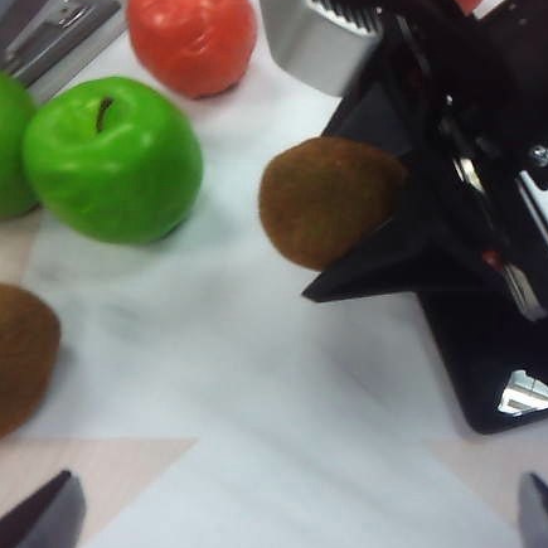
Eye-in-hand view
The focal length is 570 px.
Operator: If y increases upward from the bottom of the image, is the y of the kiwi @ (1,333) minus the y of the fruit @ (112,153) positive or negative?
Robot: Negative
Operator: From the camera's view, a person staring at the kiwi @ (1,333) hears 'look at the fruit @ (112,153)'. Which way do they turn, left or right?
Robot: Right
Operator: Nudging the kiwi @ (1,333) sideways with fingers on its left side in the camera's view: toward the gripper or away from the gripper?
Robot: Toward the gripper
